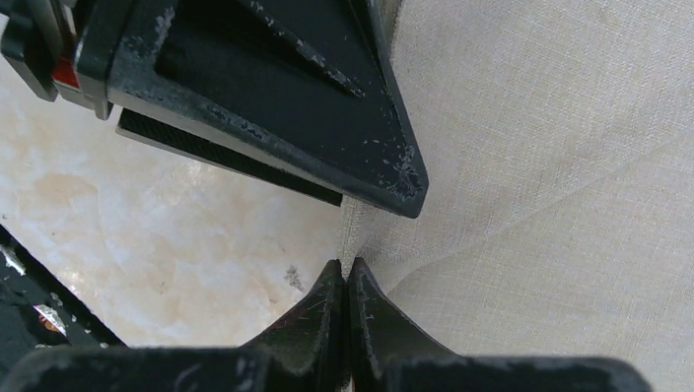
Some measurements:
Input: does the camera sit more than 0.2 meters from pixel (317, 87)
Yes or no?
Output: no
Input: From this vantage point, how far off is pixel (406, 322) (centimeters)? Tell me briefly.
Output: The z-distance from the camera to pixel (406, 322) is 8.9 centimeters.
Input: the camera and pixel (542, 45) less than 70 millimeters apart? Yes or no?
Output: no
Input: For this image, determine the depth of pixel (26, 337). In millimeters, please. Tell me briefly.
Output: Pixel (26, 337) sits 184 millimeters from the camera.
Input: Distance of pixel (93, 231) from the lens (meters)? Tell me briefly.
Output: Measured from the camera, pixel (93, 231) is 0.178 meters away.
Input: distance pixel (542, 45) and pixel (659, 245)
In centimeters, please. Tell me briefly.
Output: The distance separating pixel (542, 45) and pixel (659, 245) is roughly 10.6 centimeters.
